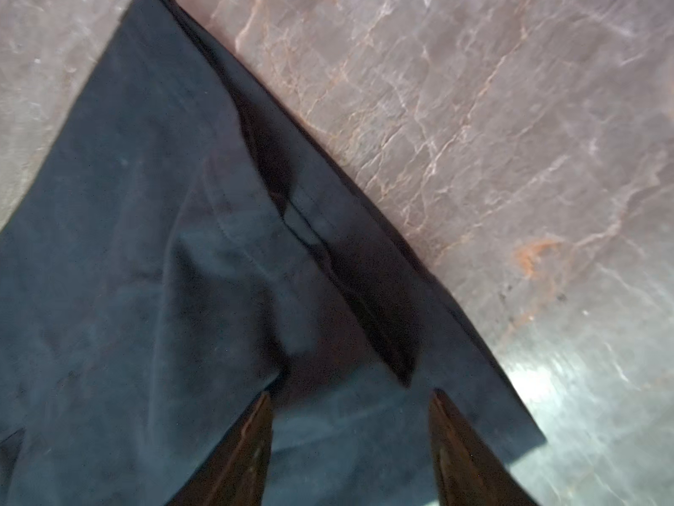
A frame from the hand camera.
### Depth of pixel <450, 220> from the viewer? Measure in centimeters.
around 12.7 cm

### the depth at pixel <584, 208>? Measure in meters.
around 0.114 m

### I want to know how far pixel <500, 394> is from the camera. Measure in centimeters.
around 12.2 cm

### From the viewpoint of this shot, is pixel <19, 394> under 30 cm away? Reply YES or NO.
YES

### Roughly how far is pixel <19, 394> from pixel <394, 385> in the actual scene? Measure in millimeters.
around 228 mm

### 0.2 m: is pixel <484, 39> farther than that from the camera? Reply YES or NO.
NO

